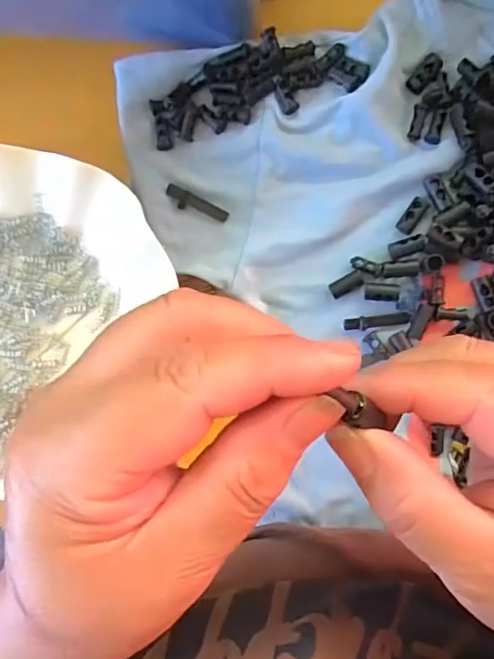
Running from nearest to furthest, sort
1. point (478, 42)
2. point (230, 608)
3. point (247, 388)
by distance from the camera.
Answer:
point (247, 388), point (230, 608), point (478, 42)

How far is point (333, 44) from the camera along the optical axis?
285mm

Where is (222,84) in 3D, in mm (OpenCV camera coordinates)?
(-12, -126, 291)

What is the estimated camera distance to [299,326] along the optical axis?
290mm

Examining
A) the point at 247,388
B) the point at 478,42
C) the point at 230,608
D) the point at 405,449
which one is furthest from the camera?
the point at 478,42

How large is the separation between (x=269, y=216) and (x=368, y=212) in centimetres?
5.2

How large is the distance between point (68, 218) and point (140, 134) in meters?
0.059

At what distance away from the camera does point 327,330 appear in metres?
0.285

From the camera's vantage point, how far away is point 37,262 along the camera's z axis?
310mm

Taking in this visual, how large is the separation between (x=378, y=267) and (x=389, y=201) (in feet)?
0.114

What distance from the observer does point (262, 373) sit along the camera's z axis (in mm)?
121

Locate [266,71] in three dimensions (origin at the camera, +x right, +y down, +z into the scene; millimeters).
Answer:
(11, -130, 285)

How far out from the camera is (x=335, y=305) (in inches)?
11.16

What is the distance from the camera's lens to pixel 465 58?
10.76 inches

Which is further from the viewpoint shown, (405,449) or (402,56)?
(402,56)

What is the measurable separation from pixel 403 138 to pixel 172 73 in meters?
0.125

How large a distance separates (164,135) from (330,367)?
0.215 meters

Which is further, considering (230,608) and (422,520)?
(230,608)

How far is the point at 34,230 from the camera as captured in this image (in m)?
0.306

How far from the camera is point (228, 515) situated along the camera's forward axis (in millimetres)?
128

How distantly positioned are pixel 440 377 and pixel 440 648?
135mm

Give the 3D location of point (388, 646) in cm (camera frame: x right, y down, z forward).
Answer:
(5.6, 12.6, 19.8)
